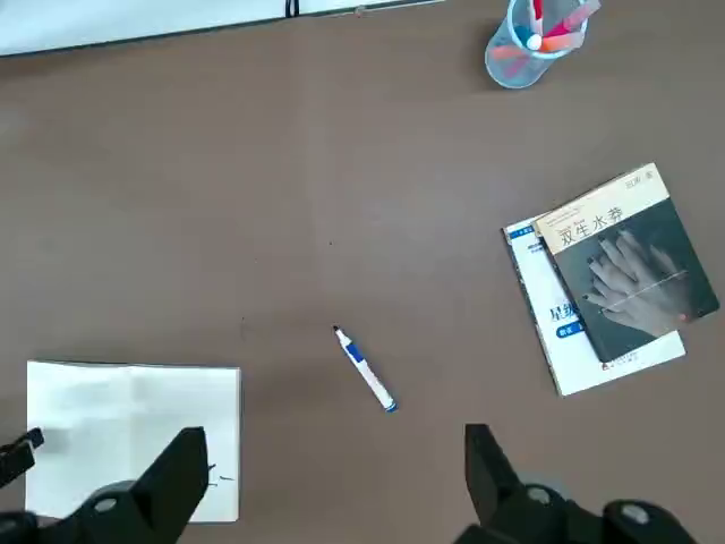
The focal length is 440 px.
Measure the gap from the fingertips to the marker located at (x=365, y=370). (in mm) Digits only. 434
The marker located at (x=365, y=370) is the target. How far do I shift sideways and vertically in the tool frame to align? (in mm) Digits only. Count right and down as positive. (9, 122)
